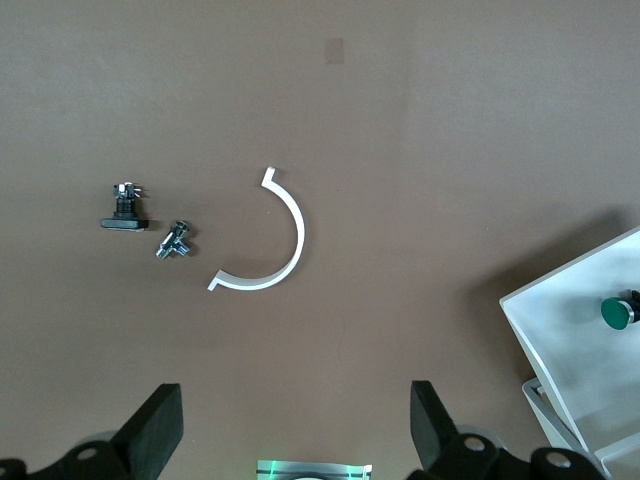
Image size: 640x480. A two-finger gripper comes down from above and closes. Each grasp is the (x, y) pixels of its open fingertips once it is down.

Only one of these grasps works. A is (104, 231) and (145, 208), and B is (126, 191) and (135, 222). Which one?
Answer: A

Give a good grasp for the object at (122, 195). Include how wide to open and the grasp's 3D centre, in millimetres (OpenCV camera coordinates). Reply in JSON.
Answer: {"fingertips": [[106, 203], [155, 233]], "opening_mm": 78, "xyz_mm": [-271, -36, 546]}

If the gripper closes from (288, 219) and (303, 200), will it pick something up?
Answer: Yes

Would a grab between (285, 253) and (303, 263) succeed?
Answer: Yes

